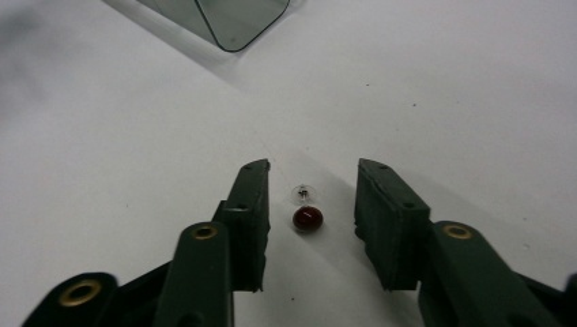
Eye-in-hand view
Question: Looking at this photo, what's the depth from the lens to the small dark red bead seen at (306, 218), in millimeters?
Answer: 110

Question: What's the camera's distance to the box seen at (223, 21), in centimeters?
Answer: 15.3

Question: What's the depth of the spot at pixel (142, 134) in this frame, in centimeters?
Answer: 16.1

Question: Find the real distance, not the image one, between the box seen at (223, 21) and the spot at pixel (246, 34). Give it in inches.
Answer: 0.8

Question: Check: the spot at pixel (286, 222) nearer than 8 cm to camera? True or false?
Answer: False.

